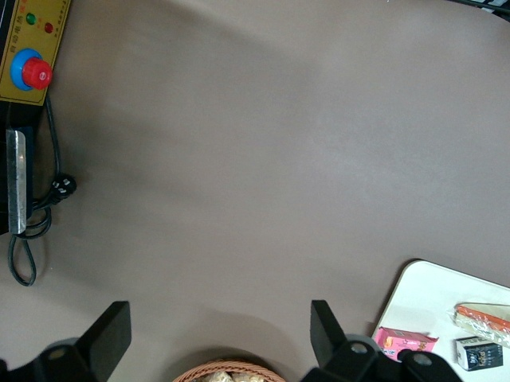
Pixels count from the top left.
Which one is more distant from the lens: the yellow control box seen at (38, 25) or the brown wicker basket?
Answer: brown wicker basket
